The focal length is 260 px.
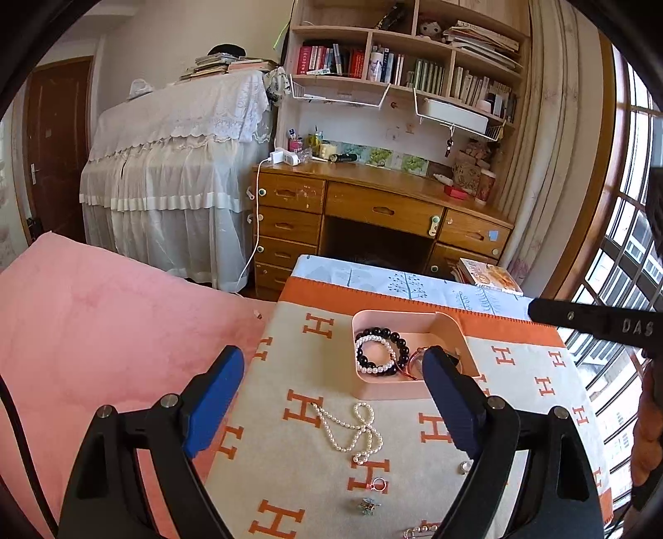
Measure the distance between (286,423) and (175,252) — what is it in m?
1.302

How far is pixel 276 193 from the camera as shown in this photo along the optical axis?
1.049m

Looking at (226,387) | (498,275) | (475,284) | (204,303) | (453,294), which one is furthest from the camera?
(498,275)

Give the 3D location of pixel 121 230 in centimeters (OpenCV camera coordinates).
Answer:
(-129.2, -31.6, 116.1)

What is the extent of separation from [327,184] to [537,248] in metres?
0.974

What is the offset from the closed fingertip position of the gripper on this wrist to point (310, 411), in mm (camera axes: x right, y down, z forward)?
(-23, 126, 154)

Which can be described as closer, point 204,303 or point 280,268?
point 204,303

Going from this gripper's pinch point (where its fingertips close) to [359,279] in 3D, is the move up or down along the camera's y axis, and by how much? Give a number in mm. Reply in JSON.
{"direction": "up", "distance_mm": 39}

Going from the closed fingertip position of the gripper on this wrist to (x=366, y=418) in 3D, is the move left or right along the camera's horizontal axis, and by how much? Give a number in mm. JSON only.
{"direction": "right", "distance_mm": 45}

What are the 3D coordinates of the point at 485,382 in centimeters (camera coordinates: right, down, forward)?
(25.1, 16.2, 33.3)

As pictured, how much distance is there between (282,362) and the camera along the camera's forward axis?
1.113 ft

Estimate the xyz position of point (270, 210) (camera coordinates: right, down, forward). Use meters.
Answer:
(-0.269, -0.323, 1.105)

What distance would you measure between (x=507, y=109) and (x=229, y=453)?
158.1 cm

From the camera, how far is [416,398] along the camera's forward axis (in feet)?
1.011

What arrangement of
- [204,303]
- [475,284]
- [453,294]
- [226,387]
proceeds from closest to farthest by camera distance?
[226,387], [453,294], [204,303], [475,284]

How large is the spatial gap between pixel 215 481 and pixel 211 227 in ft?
3.614

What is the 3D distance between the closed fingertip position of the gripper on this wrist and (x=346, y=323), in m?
0.289

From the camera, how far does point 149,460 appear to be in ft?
0.863

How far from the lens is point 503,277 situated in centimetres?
82.7

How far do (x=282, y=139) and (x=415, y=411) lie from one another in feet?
4.340

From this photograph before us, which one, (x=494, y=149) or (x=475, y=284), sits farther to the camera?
(x=494, y=149)

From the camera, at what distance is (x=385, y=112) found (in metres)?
1.201

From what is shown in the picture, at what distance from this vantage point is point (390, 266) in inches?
55.28

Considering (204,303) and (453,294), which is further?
(204,303)

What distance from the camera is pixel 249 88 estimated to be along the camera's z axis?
35.61 inches

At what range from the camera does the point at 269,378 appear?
315mm

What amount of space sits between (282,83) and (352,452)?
4.370 feet
